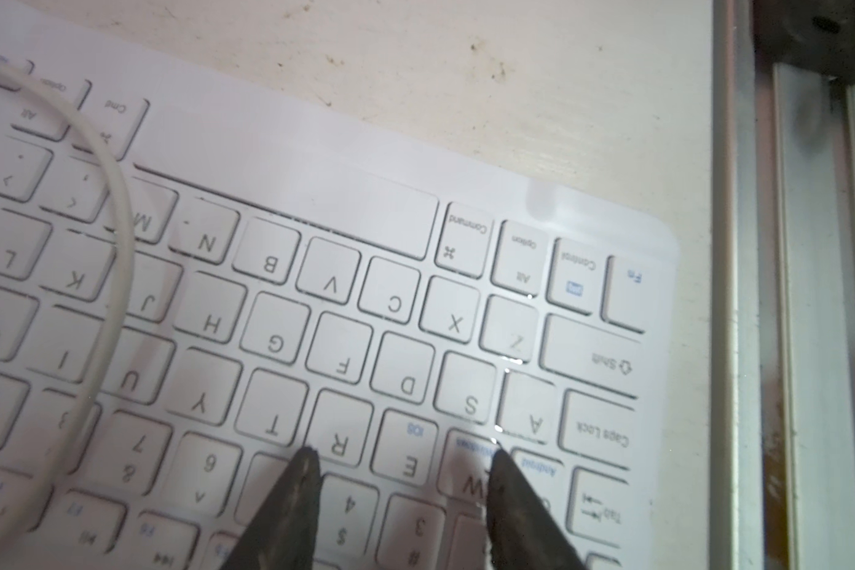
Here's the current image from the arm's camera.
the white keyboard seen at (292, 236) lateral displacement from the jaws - 3 cm to the left
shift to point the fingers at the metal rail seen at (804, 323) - 12 cm to the right, 1 cm up
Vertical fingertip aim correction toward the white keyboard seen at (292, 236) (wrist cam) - Up
